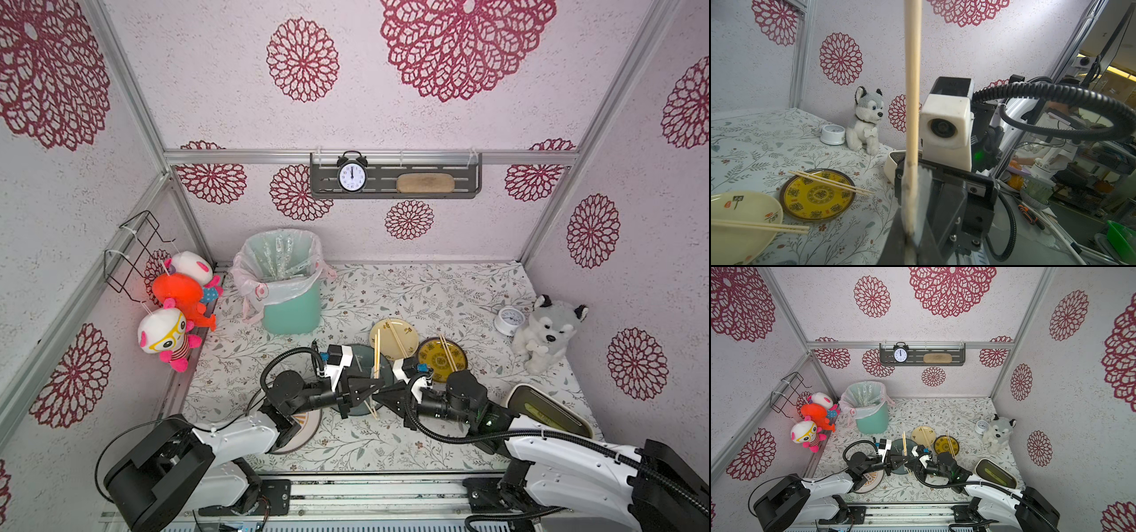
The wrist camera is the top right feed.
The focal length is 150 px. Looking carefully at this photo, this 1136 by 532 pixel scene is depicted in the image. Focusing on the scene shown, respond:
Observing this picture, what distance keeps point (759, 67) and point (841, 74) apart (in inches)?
10.83

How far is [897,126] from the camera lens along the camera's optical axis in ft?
2.362

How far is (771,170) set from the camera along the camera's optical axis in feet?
1.191

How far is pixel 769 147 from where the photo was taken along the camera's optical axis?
0.423m

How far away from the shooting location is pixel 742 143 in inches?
15.71

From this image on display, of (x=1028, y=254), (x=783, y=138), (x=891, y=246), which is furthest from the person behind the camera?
(x=783, y=138)

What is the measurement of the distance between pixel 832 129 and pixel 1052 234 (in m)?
0.905

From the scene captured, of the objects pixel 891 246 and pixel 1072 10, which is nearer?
pixel 891 246

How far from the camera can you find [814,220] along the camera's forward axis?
0.957 ft

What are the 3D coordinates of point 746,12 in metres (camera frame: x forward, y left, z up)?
(0.463, 0.523, 0.350)

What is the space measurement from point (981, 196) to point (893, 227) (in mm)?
93

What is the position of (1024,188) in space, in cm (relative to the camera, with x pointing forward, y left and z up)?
(69.5, -52.3, -25.3)

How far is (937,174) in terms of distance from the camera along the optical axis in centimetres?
14.0

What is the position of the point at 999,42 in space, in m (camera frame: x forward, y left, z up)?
(0.582, -0.339, 0.328)

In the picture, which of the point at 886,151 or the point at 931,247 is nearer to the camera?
the point at 931,247

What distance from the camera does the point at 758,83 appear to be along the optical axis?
1.849 feet

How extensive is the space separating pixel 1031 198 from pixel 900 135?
64.5cm

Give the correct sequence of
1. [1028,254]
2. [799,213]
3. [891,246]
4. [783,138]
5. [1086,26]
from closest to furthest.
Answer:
[891,246]
[799,213]
[1028,254]
[783,138]
[1086,26]

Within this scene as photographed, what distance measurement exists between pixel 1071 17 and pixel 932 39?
50.1 cm

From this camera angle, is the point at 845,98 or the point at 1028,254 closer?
the point at 1028,254

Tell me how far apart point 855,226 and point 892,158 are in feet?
0.670

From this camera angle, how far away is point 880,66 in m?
0.654

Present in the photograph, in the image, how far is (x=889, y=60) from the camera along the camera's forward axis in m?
0.643
